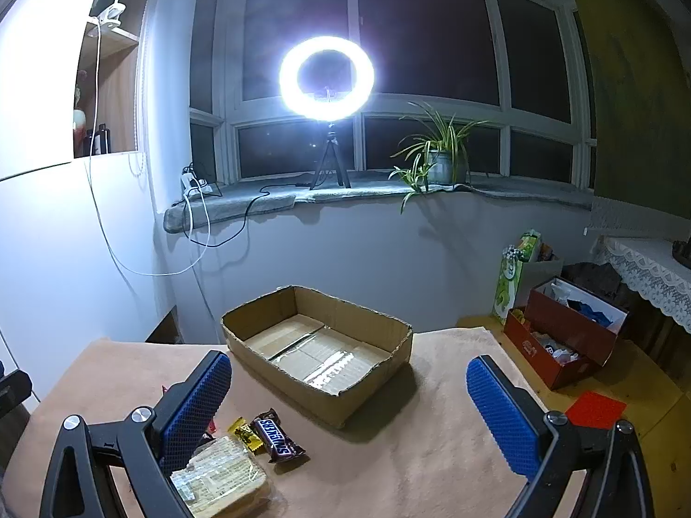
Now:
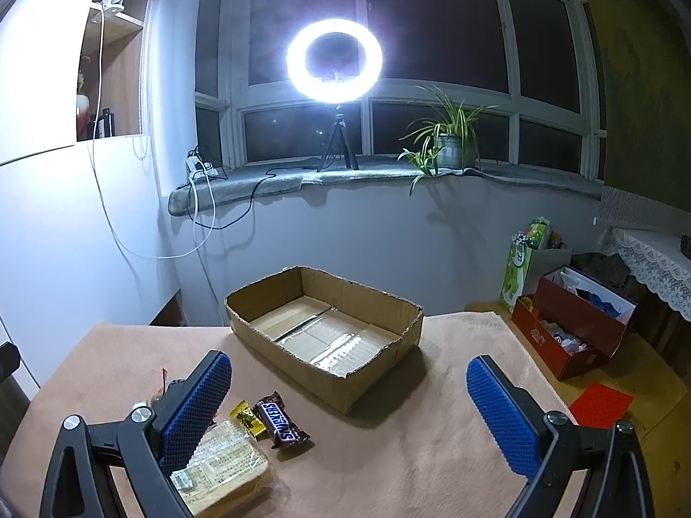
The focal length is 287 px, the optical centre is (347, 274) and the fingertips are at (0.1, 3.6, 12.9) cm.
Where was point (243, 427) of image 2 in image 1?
[241, 443]
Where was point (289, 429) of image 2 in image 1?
[285, 444]
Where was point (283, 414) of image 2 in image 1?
[279, 430]
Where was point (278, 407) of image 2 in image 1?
[274, 423]
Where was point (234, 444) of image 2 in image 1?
[233, 459]
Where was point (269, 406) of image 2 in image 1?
[266, 422]
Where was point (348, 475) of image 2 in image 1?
[343, 486]
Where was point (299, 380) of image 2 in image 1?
[294, 396]
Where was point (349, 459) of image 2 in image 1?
[343, 471]
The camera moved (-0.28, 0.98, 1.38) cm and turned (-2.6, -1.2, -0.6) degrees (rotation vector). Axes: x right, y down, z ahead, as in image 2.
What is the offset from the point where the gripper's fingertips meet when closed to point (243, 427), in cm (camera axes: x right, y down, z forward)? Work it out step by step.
Match in image 1: (241, 443)
Lens distortion: too large to triangulate
Depth by eye ≈ 24.9 cm
Right of the camera ≈ -10.6 cm
Down from the camera ≈ 15.7 cm
Offset = (right, down, depth) - fingertips = (-10.6, 15.7, 24.9) - (0.1, 3.6, 12.9) = (-10.7, 12.1, 12.0) cm
Is that point where the fingertips would close? no
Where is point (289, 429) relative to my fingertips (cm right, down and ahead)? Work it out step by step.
Match in image 1: (285, 444)
Lens distortion: too large to triangulate
Depth by eye ≈ 26.0 cm
Right of the camera ≈ -6.0 cm
Down from the camera ≈ 16.1 cm
Offset = (right, down, depth) - fingertips = (-6.0, 16.1, 26.0) - (0.1, 3.6, 12.9) = (-6.1, 12.5, 13.1) cm
Is that point where the fingertips would close? no
